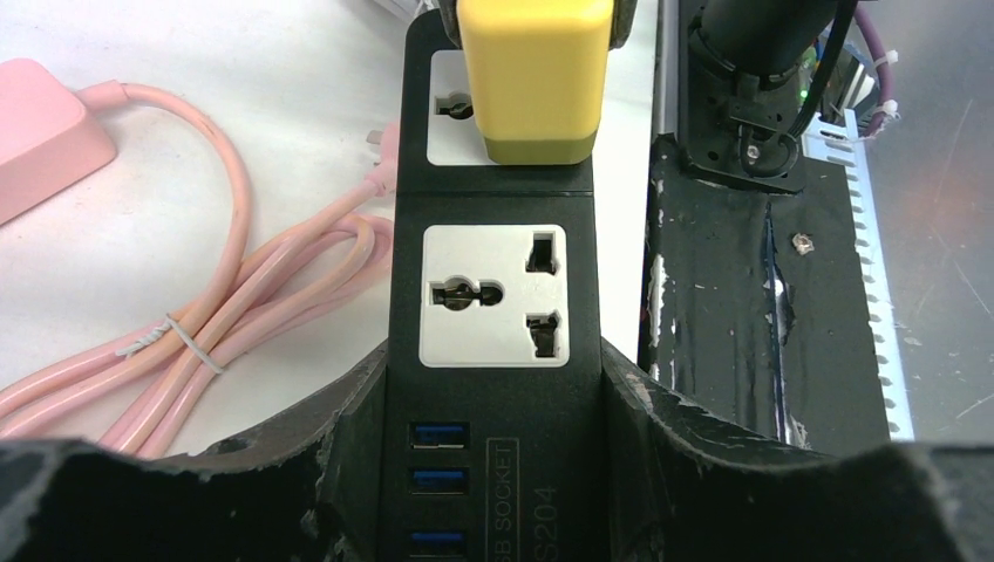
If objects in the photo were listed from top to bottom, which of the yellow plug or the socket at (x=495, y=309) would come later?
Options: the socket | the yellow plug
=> the socket
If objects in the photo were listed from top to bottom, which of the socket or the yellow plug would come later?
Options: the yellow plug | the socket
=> the socket
